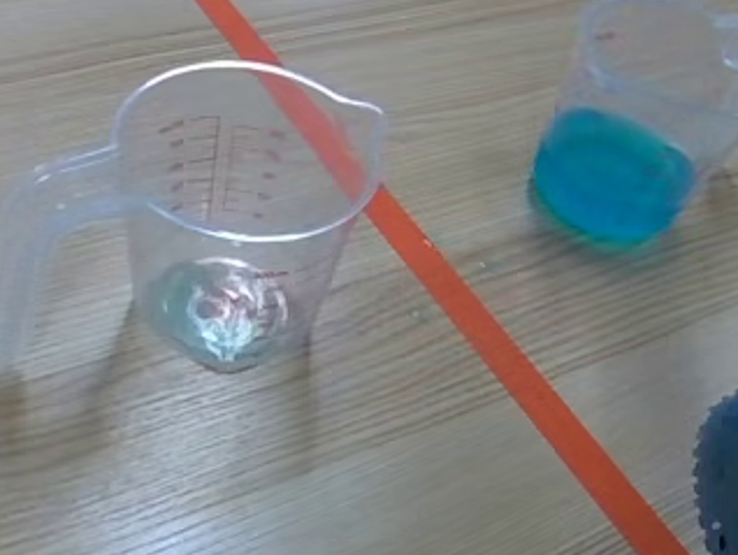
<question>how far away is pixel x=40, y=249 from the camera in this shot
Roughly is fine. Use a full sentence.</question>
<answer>Seen from the camera, pixel x=40, y=249 lies at a depth of 313 mm.</answer>
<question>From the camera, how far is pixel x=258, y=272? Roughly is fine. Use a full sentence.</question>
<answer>The estimated depth of pixel x=258, y=272 from the camera is 311 mm.</answer>
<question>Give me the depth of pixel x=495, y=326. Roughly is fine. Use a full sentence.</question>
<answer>In camera coordinates, pixel x=495, y=326 has a depth of 414 mm.</answer>
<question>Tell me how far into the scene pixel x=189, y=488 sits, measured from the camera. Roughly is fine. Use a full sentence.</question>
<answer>From the lens, pixel x=189, y=488 is about 322 mm away.</answer>
